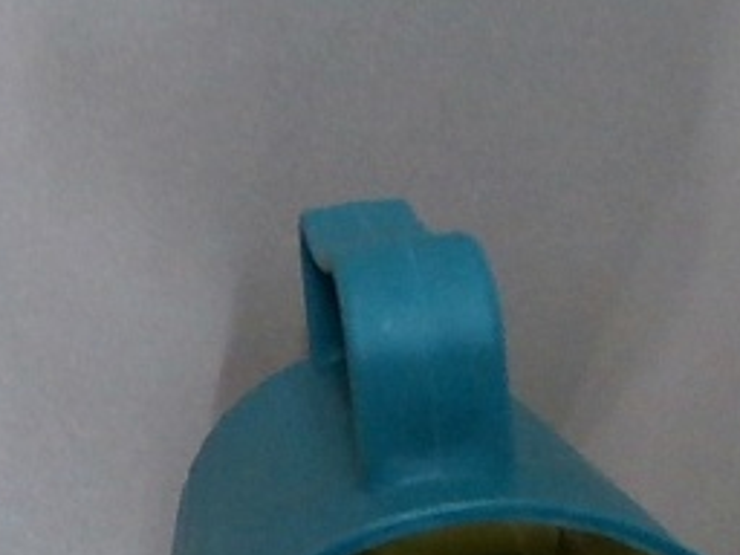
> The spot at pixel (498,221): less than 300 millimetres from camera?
Yes
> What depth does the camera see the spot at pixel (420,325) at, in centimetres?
Approximately 12.4 centimetres
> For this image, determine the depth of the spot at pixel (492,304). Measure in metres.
Approximately 0.126 metres
